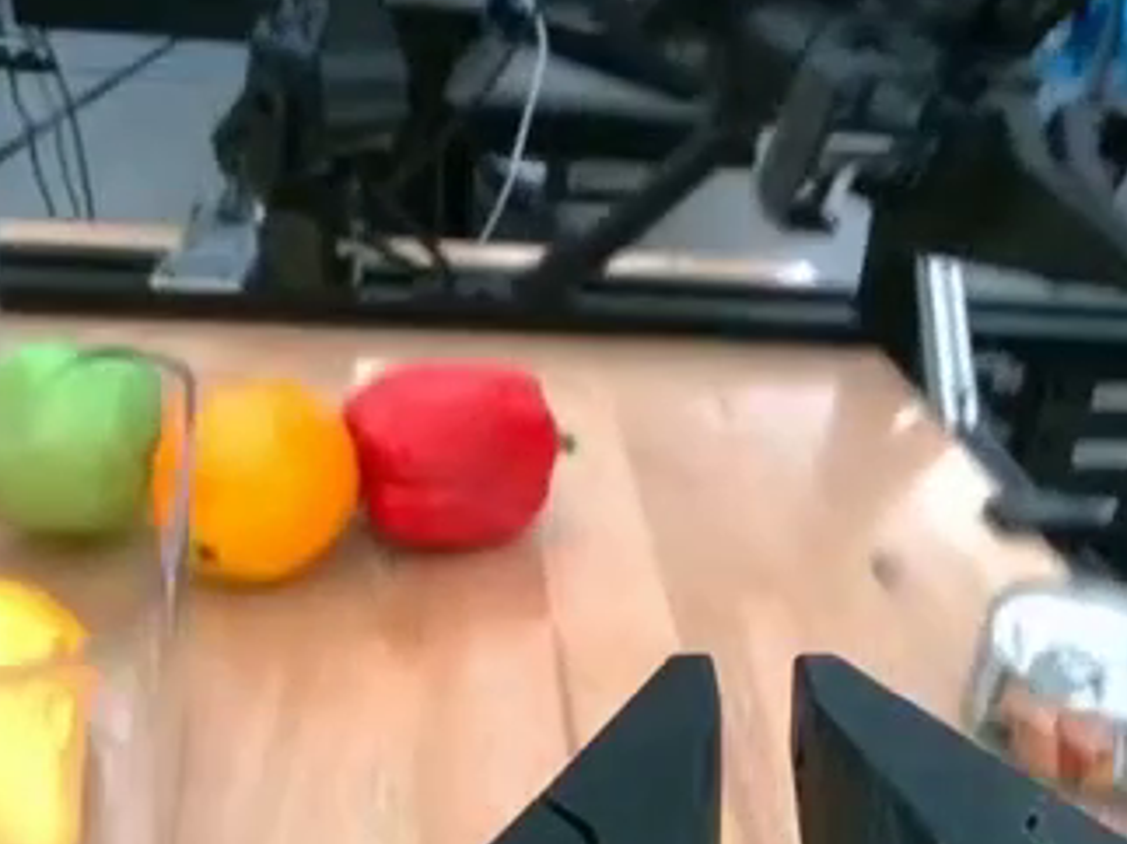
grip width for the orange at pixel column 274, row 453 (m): 0.057
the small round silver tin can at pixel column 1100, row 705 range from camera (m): 0.367
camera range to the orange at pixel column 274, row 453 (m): 0.406
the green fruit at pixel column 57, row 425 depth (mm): 397
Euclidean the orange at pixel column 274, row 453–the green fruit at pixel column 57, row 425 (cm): 7.5
